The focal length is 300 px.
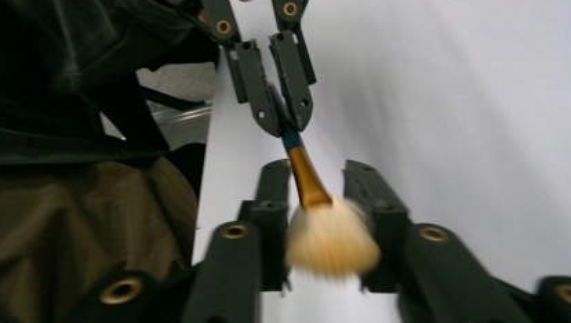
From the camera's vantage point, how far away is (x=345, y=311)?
6.45 inches

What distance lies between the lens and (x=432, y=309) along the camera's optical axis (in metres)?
0.05

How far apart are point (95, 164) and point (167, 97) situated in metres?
0.94

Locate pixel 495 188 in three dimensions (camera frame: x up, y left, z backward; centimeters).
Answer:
(-1.6, -12.5, -17.6)

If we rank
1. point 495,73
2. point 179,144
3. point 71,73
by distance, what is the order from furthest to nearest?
point 179,144
point 71,73
point 495,73

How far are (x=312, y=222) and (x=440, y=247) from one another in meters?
0.03

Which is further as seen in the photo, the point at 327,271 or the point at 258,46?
the point at 258,46

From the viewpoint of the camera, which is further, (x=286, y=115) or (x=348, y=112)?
(x=348, y=112)

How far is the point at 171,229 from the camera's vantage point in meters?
0.33

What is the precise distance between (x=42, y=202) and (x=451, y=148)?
0.35 metres

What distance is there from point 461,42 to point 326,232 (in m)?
0.25

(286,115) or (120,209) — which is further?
(120,209)

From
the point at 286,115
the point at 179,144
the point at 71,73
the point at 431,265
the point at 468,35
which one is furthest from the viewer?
the point at 179,144

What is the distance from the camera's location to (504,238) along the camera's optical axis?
0.526 ft

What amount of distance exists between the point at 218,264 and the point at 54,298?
281 millimetres

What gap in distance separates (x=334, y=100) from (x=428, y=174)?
10.0 cm

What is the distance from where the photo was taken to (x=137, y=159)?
0.40 meters

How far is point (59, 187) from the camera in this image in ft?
0.99

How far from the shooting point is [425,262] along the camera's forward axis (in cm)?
6.2

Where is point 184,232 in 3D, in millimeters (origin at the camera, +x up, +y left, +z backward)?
(-79, 113, -333)

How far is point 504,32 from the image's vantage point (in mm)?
241

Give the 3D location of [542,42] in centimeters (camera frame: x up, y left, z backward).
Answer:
(9.0, -19.4, -22.5)

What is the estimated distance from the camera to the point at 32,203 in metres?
0.28
